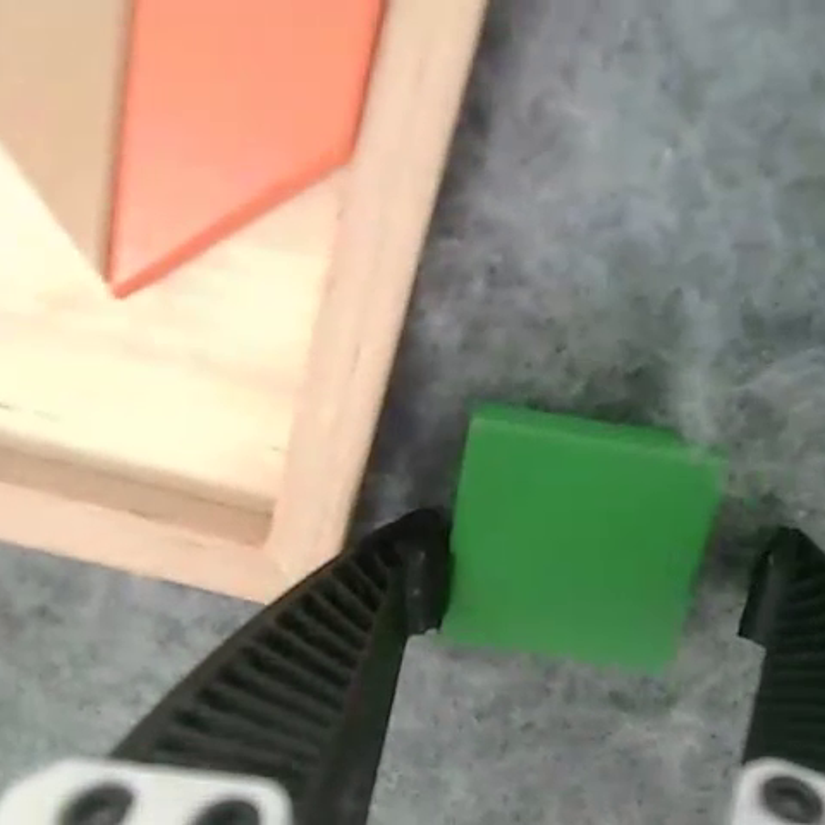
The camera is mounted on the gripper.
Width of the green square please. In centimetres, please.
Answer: 3.4 cm.
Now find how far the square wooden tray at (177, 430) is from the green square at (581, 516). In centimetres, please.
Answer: 5.9 cm.
